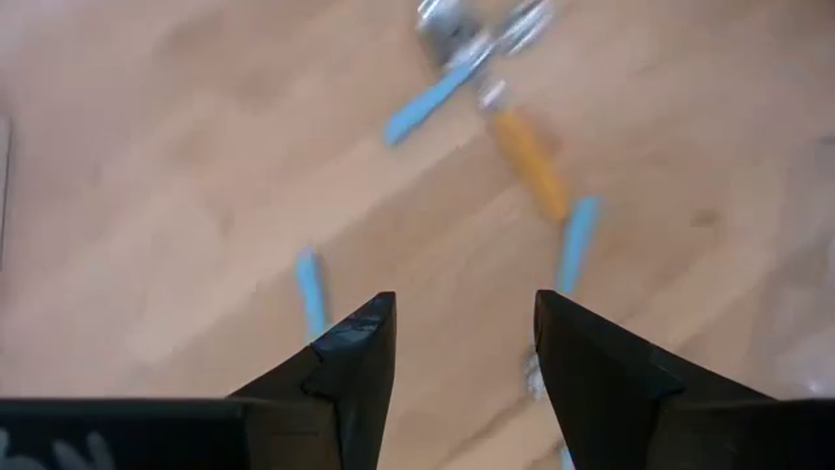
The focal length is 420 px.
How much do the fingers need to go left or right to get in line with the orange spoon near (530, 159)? 7.2 cm right
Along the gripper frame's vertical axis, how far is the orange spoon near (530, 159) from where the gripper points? 0.2 cm up
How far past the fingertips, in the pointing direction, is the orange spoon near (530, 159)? 22.7 cm
